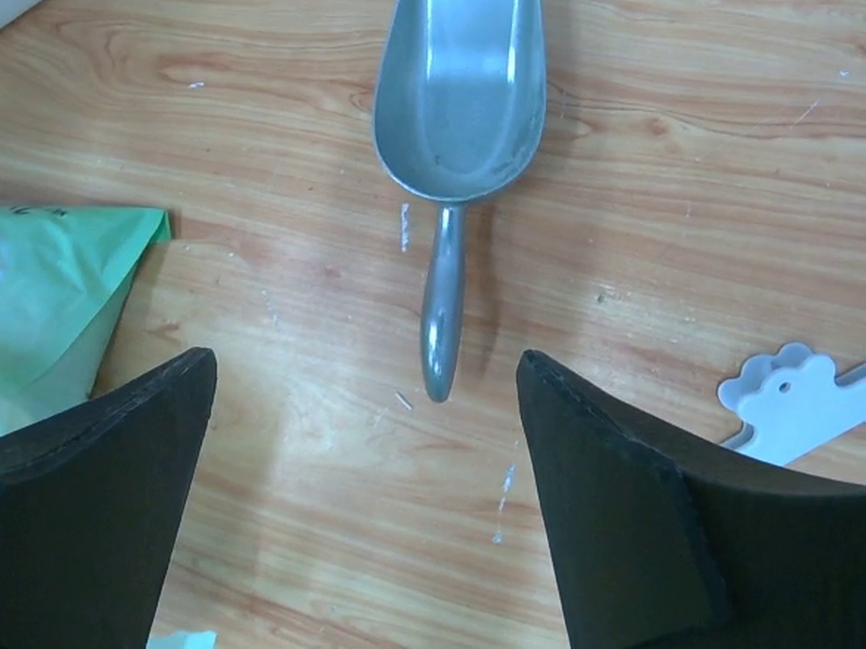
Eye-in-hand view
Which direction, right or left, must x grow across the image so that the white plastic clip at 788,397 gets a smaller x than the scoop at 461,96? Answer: Left.
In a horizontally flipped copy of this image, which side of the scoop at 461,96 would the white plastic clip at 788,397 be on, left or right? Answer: Left.
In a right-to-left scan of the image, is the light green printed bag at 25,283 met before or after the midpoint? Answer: After.
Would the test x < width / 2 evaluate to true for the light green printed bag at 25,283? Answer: Yes.
